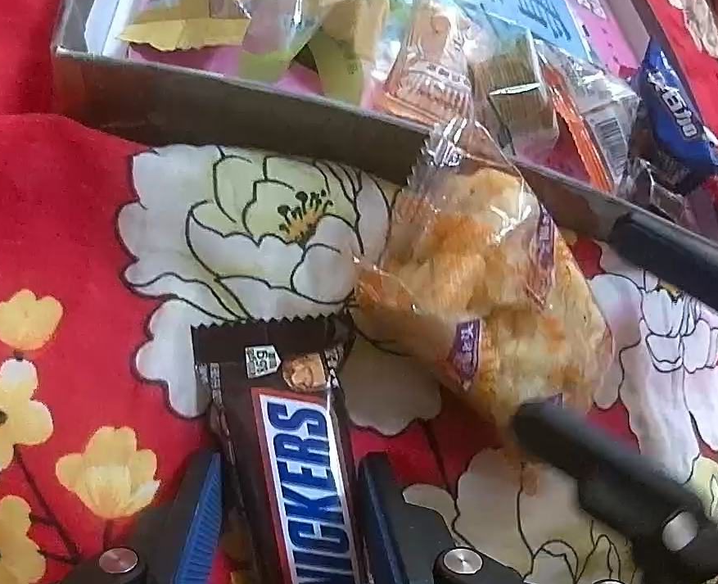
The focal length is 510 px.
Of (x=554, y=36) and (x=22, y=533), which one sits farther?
(x=554, y=36)

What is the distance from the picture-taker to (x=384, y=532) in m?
0.086

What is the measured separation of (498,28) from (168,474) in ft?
0.736

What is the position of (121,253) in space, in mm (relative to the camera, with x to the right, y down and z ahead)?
(-55, -10, 109)

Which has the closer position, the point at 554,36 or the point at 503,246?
the point at 503,246

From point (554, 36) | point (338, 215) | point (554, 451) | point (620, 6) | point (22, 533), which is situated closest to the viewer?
point (22, 533)

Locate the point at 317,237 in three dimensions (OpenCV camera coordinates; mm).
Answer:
(-11, -14, 132)

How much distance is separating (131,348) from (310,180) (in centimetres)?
6.2

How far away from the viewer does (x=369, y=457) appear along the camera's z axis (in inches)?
4.42

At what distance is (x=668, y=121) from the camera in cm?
18.6

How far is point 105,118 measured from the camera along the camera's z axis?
107mm

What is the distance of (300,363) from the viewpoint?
11.7cm

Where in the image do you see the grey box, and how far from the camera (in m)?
(221, 109), 0.111 m

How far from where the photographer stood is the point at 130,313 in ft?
0.360

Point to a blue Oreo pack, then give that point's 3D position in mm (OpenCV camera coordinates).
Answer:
[671, 118], at (141, -79, 185)

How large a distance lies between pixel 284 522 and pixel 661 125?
0.215 meters

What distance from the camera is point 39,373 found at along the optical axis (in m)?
0.094

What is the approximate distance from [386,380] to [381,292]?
0.103 feet

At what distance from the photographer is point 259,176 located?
0.122m
